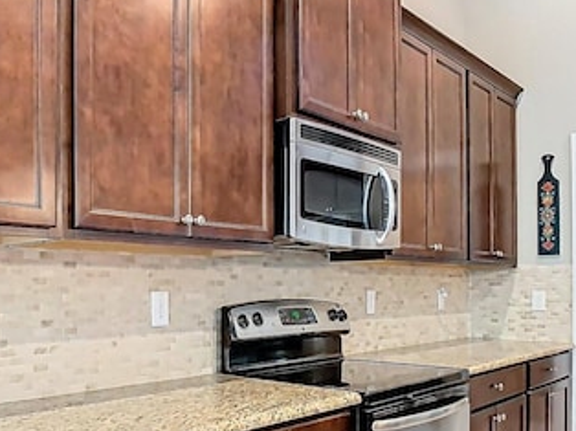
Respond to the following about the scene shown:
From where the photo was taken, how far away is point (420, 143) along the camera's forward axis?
3.40 m

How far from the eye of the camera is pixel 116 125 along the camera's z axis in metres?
1.73

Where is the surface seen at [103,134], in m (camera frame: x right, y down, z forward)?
(-0.49, -0.21, 1.70)

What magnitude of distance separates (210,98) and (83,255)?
631mm

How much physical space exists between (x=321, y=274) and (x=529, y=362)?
1.28 metres

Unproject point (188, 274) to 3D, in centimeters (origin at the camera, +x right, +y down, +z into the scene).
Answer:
(-37, 22, 234)

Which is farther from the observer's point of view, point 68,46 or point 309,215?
point 309,215

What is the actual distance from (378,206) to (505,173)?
6.33ft

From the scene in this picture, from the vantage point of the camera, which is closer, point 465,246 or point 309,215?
point 309,215

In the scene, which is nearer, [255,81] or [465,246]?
[255,81]

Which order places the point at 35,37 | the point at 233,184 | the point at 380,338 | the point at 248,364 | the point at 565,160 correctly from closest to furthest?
the point at 35,37 < the point at 233,184 < the point at 248,364 < the point at 380,338 < the point at 565,160

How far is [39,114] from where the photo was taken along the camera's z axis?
155 cm

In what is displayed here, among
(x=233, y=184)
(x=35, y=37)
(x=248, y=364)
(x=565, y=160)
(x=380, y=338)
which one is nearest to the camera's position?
(x=35, y=37)

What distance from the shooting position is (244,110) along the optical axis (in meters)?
2.17

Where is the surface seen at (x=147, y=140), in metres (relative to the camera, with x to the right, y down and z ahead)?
(-0.40, -0.21, 1.82)

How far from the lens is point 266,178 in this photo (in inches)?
87.3

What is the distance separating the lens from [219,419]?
5.25 feet

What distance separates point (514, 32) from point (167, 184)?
11.4 feet

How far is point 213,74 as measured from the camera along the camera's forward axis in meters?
2.07

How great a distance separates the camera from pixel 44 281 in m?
1.86

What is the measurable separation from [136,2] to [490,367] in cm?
221

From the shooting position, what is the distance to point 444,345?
392 cm

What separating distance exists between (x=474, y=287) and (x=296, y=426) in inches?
118
